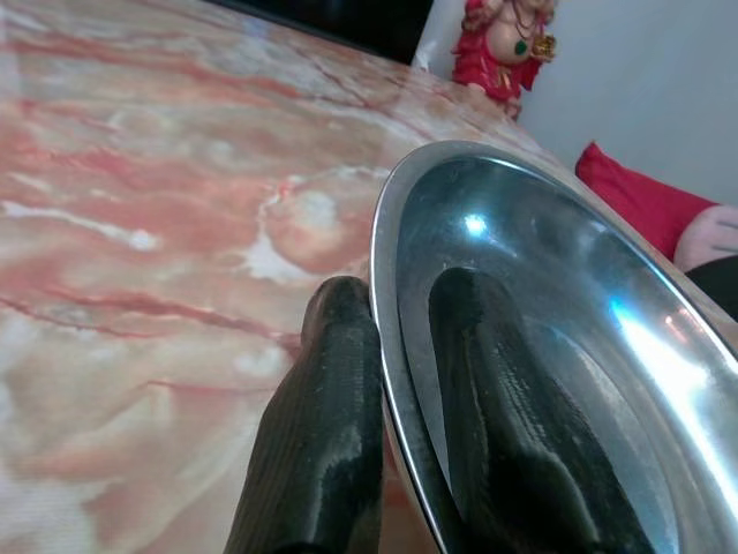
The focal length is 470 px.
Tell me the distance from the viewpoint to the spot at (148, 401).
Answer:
around 17.1 centimeters
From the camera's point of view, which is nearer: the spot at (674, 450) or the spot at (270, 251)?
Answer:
the spot at (674, 450)
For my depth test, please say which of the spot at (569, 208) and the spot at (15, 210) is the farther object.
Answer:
the spot at (15, 210)
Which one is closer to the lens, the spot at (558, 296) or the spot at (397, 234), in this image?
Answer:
the spot at (397, 234)
